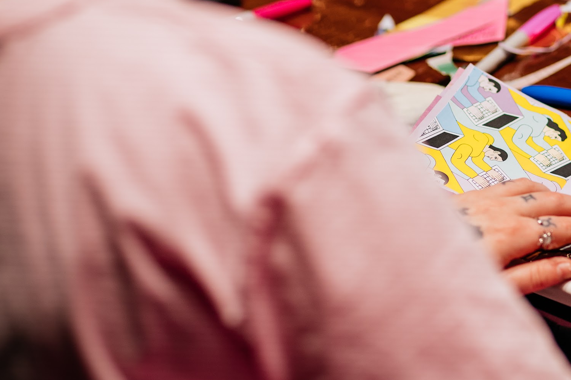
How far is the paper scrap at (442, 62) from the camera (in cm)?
170.0
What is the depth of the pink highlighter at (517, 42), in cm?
169.8
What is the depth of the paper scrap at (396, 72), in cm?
170.1
